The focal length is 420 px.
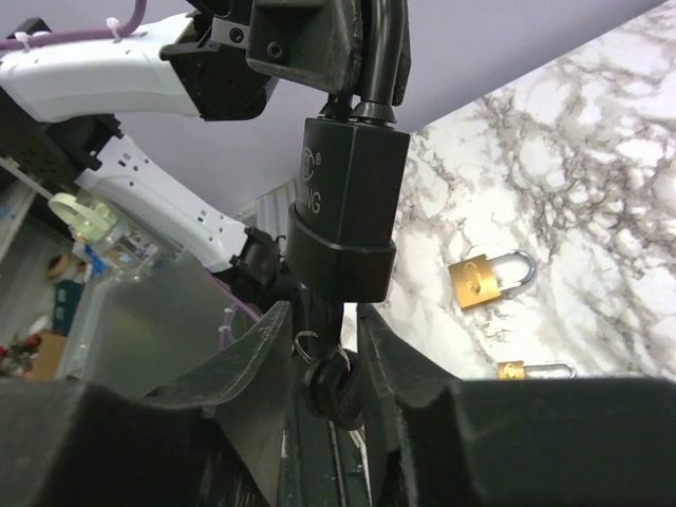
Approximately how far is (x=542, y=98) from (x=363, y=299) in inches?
26.80

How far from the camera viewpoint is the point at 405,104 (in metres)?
0.76

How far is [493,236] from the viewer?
555 millimetres

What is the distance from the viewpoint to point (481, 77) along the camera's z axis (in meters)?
0.74

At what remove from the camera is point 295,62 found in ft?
0.49

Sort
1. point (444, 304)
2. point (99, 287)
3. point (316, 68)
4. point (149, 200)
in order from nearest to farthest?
point (316, 68), point (149, 200), point (444, 304), point (99, 287)

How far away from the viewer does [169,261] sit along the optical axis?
887 millimetres

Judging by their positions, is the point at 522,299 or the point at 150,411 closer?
the point at 150,411

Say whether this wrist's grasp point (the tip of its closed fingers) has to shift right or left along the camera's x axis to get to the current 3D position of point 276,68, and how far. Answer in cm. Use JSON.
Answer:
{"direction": "left", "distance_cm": 1.8}

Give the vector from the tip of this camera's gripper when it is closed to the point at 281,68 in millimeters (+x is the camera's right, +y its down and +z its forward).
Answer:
(-16, -90, 7)

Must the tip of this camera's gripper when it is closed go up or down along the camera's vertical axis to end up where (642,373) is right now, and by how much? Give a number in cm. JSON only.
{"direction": "down", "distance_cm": 9.3}

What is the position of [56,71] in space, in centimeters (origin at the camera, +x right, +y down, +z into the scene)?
(-22.5, -14.6, 32.5)

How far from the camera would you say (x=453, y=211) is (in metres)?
0.61

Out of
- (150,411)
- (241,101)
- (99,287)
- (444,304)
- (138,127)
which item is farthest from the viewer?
(99,287)

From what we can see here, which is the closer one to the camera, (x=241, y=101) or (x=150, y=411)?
(x=150, y=411)

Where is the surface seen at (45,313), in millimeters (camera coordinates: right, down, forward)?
(-1687, 329, 2345)

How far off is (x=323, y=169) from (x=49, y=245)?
3.30m

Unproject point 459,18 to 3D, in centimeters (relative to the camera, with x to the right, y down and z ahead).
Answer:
(19.3, -38.3, 66.4)

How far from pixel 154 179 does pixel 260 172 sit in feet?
1.20

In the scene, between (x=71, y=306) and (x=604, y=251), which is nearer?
(x=604, y=251)

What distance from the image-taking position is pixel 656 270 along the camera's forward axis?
0.44 meters

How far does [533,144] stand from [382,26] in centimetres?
59.4

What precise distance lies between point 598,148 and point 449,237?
233mm

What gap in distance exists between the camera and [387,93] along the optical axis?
0.11 metres

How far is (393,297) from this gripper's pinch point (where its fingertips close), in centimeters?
43.4

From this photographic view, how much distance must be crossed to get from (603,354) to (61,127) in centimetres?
58.3

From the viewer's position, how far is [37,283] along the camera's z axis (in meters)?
2.56
